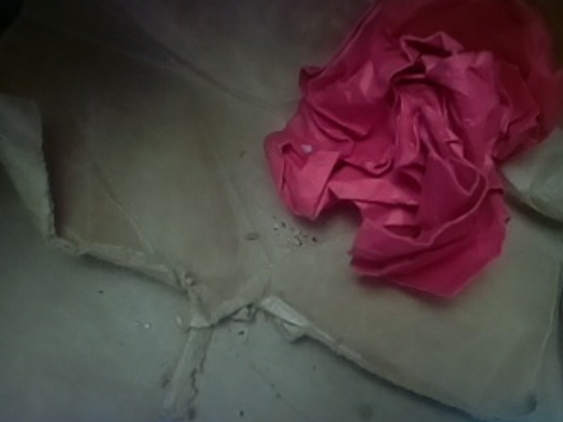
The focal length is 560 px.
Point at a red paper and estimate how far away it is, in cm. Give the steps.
Position in the image: (444, 85)
Edge pixels: (357, 209), (539, 15)
Size in pixels = √((539 − 357)² + (209 − 15)²) = 266 px
Actual size ≈ 5.4 cm
Distance from the camera = focal length × actual size / size in pixels = 560 × 5.4 / 266 = 11.4 cm
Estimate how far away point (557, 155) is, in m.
0.139
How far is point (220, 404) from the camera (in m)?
0.129
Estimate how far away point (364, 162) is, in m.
0.131
